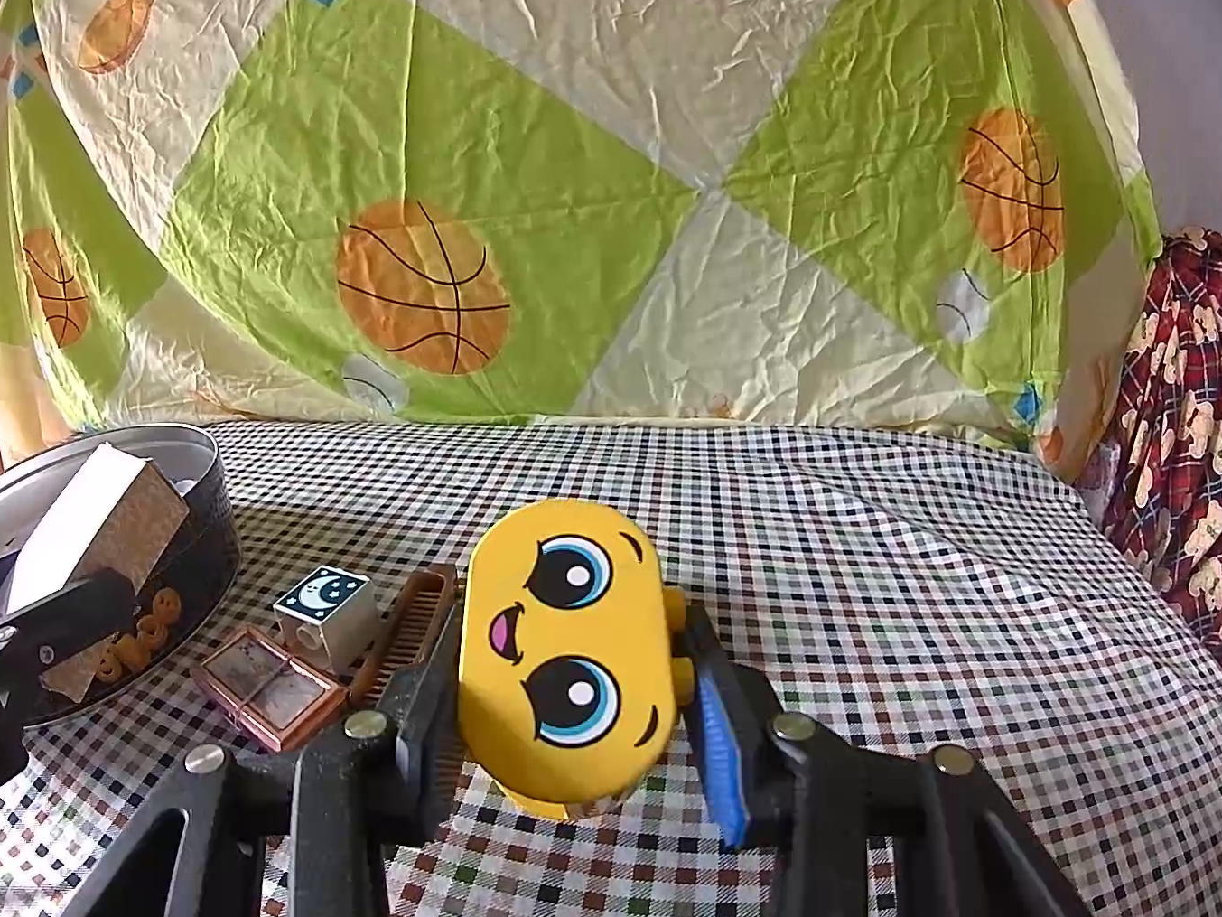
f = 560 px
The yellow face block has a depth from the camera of 3.6 inches.
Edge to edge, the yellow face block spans 1.5 inches.
